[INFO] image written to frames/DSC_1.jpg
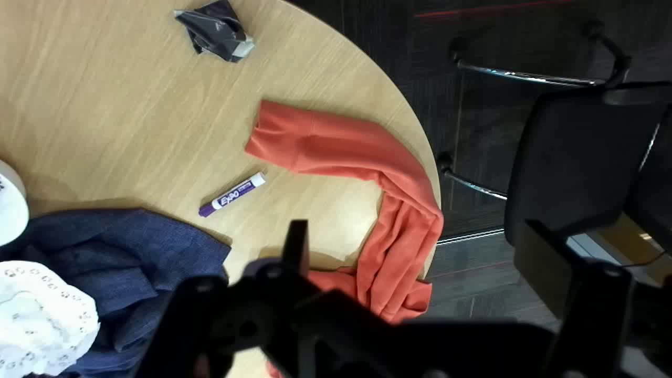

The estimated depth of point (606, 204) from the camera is 128.2 cm.
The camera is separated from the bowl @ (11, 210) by 49.9 cm.
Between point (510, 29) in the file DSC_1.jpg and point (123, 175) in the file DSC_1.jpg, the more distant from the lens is point (510, 29) in the file DSC_1.jpg.
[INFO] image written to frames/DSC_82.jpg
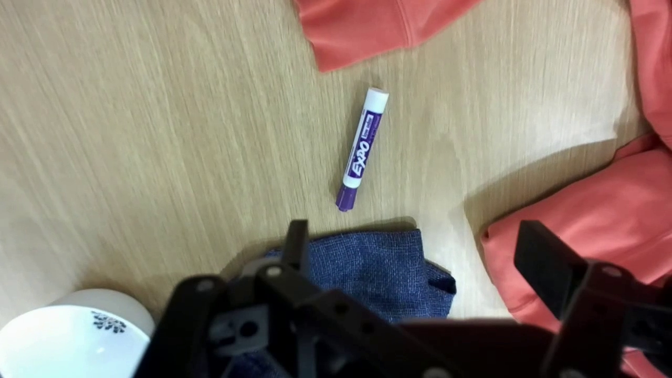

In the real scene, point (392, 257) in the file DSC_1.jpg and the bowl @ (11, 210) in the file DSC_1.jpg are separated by 58.6 cm, point to point.
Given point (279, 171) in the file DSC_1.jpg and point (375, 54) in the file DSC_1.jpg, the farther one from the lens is point (375, 54) in the file DSC_1.jpg.
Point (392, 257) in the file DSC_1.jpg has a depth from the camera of 73.5 cm.
